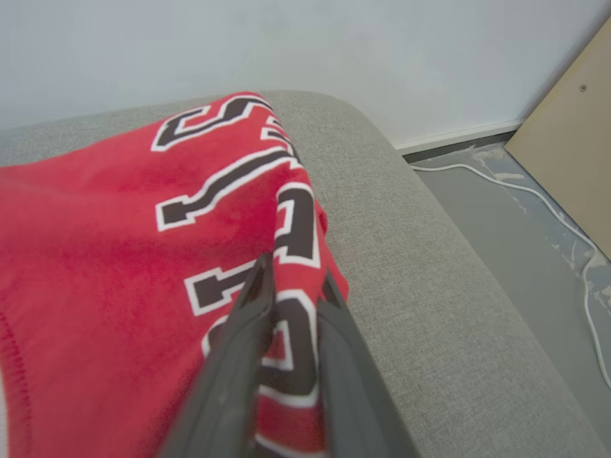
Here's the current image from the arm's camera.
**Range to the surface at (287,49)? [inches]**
around 14.5 inches

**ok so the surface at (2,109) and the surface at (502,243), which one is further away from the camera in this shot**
the surface at (502,243)

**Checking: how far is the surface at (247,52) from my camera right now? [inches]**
around 14.0 inches

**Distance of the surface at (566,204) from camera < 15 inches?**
nope

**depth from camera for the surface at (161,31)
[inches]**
around 12.3 inches

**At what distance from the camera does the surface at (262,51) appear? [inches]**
around 14.2 inches

